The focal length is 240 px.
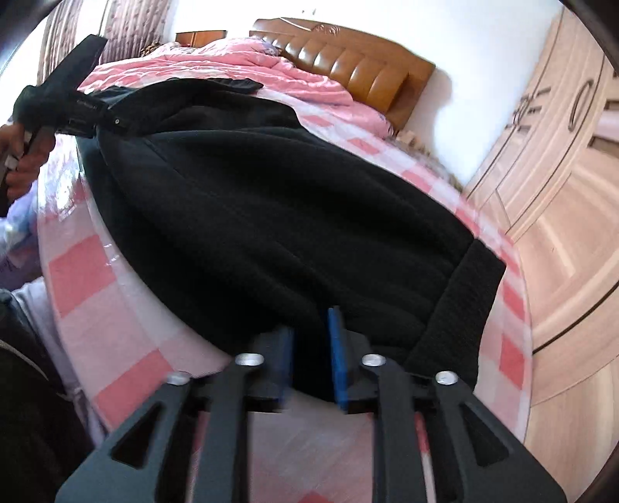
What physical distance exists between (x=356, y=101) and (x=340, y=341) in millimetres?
1625

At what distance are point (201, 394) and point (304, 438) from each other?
0.067 metres

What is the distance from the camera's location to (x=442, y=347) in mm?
128

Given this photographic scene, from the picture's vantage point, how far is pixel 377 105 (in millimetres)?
1320

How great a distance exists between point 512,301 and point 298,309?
303 millimetres

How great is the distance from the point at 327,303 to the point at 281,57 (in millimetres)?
1871

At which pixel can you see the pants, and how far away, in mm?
(290, 213), 165 mm

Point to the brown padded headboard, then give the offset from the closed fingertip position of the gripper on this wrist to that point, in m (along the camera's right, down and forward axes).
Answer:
(360, 66), offset (0.347, -1.360, 1.110)

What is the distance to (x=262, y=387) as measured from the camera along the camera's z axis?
6.8cm

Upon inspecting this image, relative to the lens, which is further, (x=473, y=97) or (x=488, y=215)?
(x=473, y=97)

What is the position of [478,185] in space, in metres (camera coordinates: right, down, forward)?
(0.963, -0.413, 1.076)

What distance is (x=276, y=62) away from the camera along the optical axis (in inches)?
47.76

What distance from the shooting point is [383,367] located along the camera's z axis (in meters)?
0.073

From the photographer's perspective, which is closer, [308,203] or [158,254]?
[158,254]

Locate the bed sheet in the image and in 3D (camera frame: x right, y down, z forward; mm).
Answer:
[128, 310], at (-108, 32, 110)

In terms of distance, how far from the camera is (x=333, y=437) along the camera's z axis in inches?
3.97

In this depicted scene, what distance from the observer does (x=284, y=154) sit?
0.170 metres

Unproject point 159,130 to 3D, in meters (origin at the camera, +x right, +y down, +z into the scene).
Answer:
(-0.175, -0.148, 0.209)

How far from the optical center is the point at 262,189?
169 millimetres

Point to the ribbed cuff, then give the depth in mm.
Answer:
(460,306), 149 mm

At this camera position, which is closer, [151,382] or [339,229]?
[151,382]
